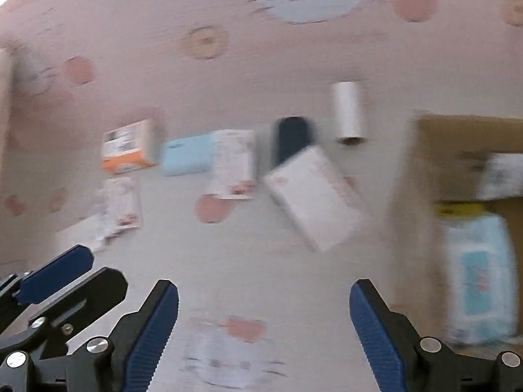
(1) Pushing the white roll from its right side in the image, would it travel toward the edge or the middle of the photo?
Solution: the middle
(2) If one arm comes in from the left edge of the photo and another from the right, which arm is nearer to the white roll, right or left?
Solution: right
(3) Between saying the blue wipes pack is on the photo's right and saying it is on the photo's left, which is accurate, the first or the second?
Solution: the first
(4) If the white-and-red packet at pixel x=233, y=161 and the blue wipes pack swapped places, on which side of the white-and-red packet at pixel x=233, y=161 would the blue wipes pack then be in the image, right or left?
Solution: left
(5) If this photo were flipped upside down, would the white-and-red packet at pixel x=233, y=161 appear above the blue wipes pack?
Solution: no
